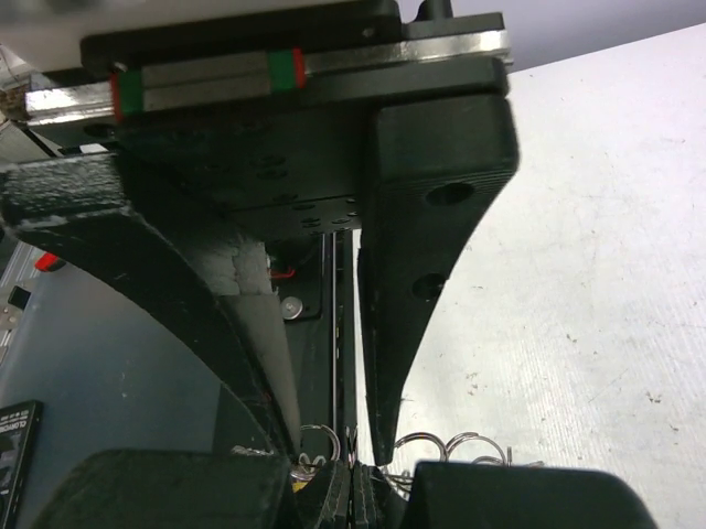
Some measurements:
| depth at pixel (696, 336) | 37.3 centimeters |
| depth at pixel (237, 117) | 6.1 centimeters |
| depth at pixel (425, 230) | 7.8 centimeters |
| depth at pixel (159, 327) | 56.1 centimeters |
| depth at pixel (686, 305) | 38.8 centimeters |
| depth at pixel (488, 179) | 6.4 centimeters |
